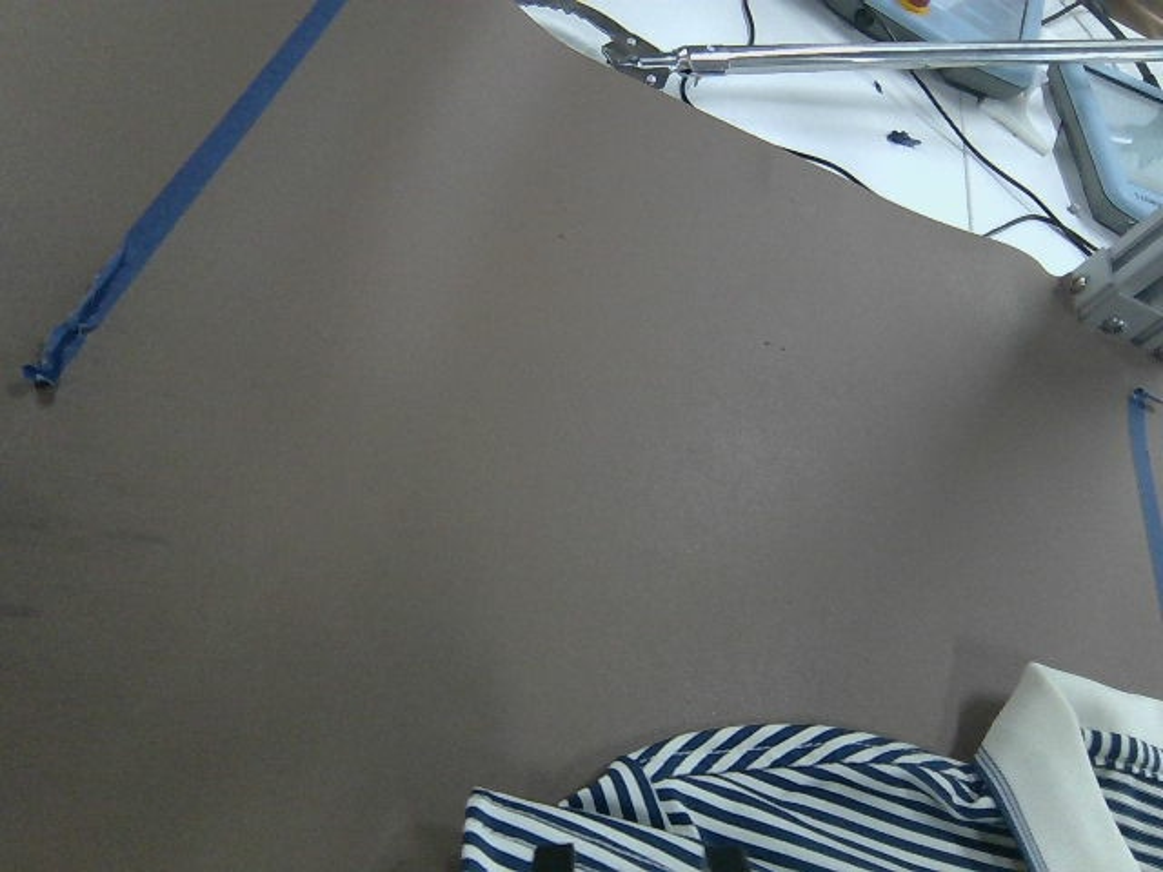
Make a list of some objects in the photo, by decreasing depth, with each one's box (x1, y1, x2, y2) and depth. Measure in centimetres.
metal rod: [614, 40, 1163, 76], 56.8 cm
blue tape: [22, 0, 347, 387], 26.8 cm
striped cloth: [462, 725, 1163, 872], 24.3 cm

